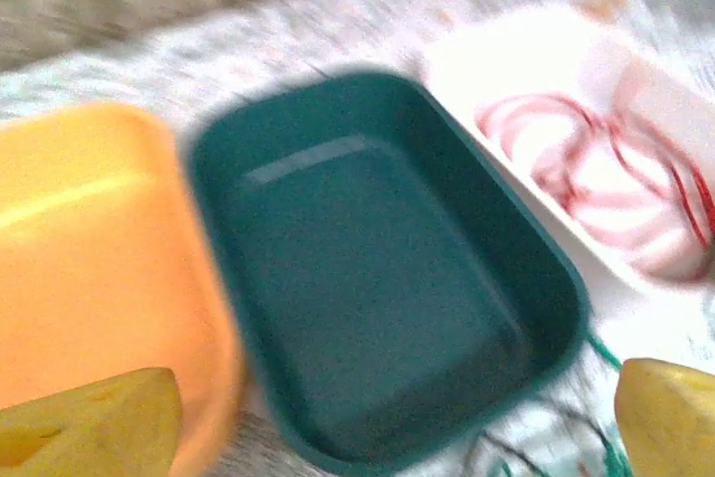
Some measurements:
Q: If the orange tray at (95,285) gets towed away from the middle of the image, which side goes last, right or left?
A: Right
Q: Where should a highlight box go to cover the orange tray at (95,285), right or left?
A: Left
